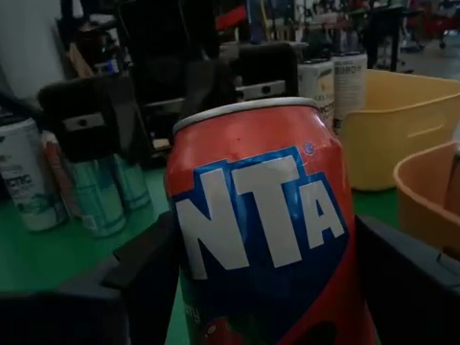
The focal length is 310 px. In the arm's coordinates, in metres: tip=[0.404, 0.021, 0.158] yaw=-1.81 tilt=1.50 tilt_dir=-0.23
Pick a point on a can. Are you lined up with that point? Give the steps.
Can: pixel (259, 193)
Spot straight below the gripper: (261, 226)
Offset right in the image ≈ 0.000 m
Offset up in the image ≈ -0.020 m, ignoring height (the point only appears above the landing spot because of the viewpoint)
Image right, in the arm's axes = (cos(yaw), sin(yaw)) = (cos(-1.81), sin(-1.81)) = (-0.237, -0.972)
Image up, in the arm's axes = (-sin(yaw), cos(yaw)) = (0.972, -0.237)
Move = offset right · image right + offset up · image up = 0.000 · (-0.237, -0.972) + (-0.020) · (0.972, -0.237) = (-0.019, 0.005) m
New position = tip + move = (0.404, 0.021) + (-0.019, 0.005) = (0.385, 0.026) m
Length of the move = √((-0.019)² + 0.005²) = 0.01965 m
Lined up (within 0.02 m)? 0.01965 < 0.02, so yes
